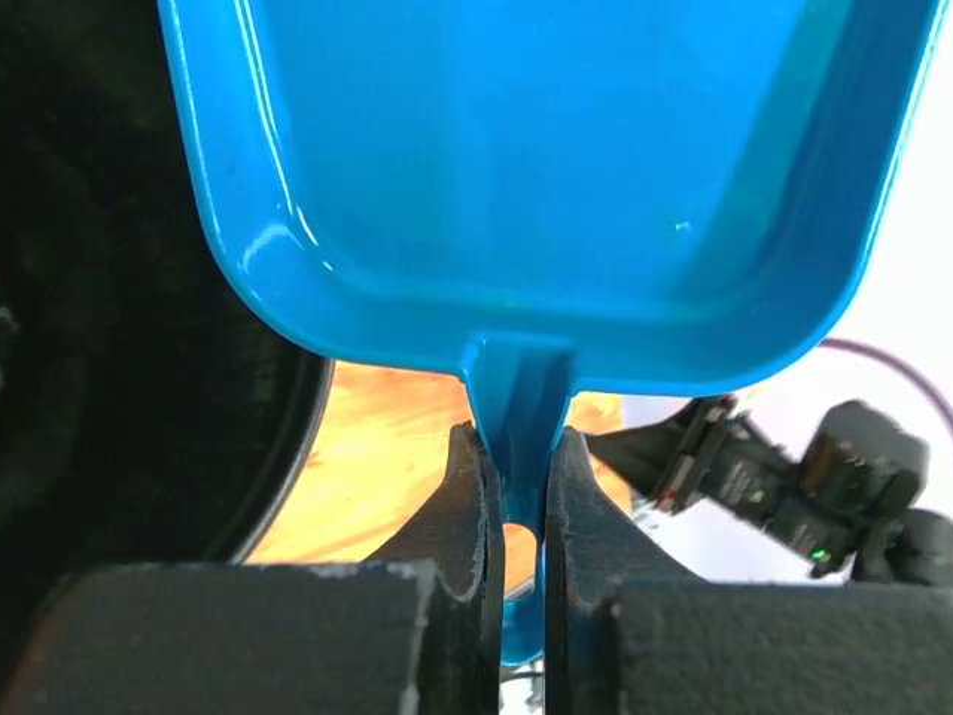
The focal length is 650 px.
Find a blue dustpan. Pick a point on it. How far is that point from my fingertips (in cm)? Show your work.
Where the fingertips would meet: pixel (526, 439), depth ≈ 14.9 cm
Blue dustpan: pixel (541, 194), depth ≈ 12.6 cm
Forward = object depth − fingertip depth = 12.6 − 14.9 = -2.3 cm
Right of the fingertips ≈ 0.3 cm
Down from the fingertips ≈ -5.1 cm
Distance = √(forward² + right² + down²) = √((-2.3)² + 0.3² + (-5.1)²) = 5.6 cm
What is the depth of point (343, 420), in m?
0.55
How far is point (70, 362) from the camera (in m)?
0.34
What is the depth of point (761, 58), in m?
0.11
